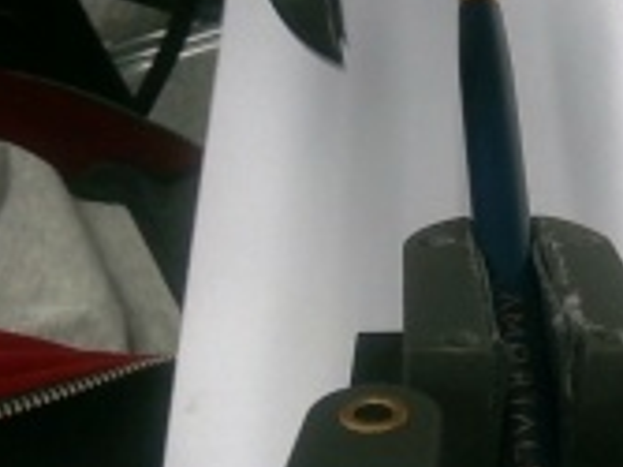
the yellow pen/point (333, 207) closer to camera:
No yellow pen in this image.
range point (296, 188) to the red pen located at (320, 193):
Not in frame.
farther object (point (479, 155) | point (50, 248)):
Point (50, 248).
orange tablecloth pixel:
Not in frame.
